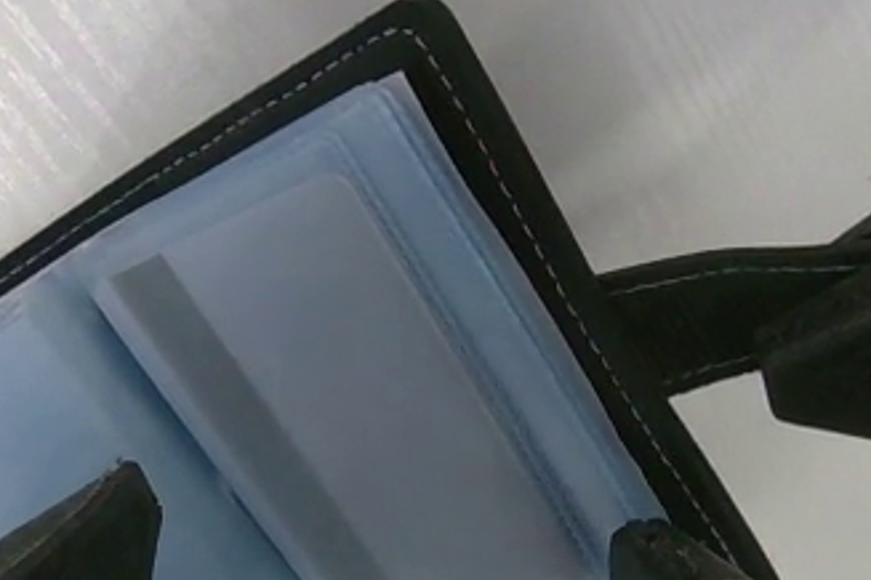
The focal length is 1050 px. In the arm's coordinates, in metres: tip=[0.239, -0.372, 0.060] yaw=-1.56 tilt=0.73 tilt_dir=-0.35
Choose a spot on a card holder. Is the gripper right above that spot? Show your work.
Card holder: pixel (339, 333)
Spot straight below the gripper: (351, 514)
Offset right in the picture ≈ -0.004 m
Offset up in the picture ≈ 0.030 m
Picture right, in the arm's axes = (cos(yaw), sin(yaw)) = (cos(-1.56), sin(-1.56)) = (0.011, -1.000)
Picture up, in the arm's axes = (-sin(yaw), cos(yaw)) = (1.000, 0.011)
Move = offset right × picture right + offset up × picture up = -0.004 × (0.011, -1.000) + 0.030 × (1.000, 0.011) = (0.030, 0.004) m
New position = tip + move = (0.239, -0.372) + (0.030, 0.004) = (0.269, -0.368) m
Length of the move = √(0.030² + 0.004²) = 0.030 m
Lined up (within 0.02 m)? 0.030 ≥ 0.02, so no
